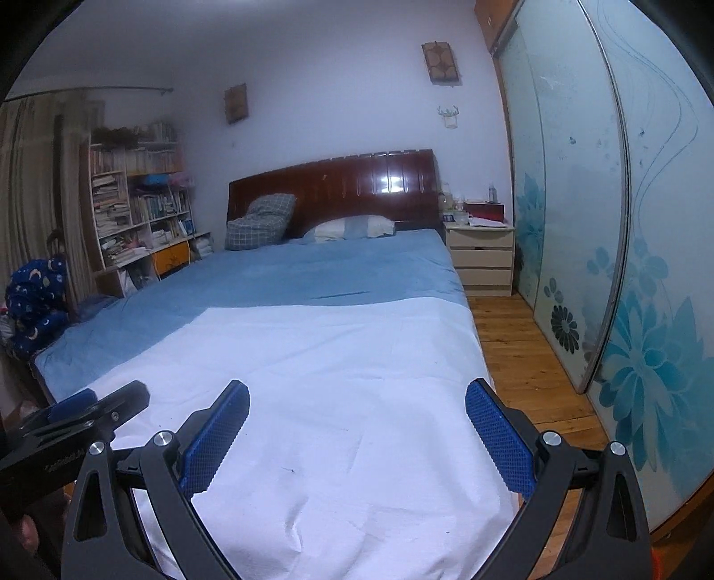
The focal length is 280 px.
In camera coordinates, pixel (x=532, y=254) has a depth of 1.49m.
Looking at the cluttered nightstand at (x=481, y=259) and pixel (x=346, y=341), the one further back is the cluttered nightstand at (x=481, y=259).
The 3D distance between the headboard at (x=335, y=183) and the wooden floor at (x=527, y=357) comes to 1.77m.
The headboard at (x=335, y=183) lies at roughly 1.97m from the camera.
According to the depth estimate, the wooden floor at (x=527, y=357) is 1.15m from the camera.
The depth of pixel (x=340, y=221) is 1.90m.
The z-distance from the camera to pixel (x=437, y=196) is 1.83m.
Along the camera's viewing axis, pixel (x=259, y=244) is 1.85m out.
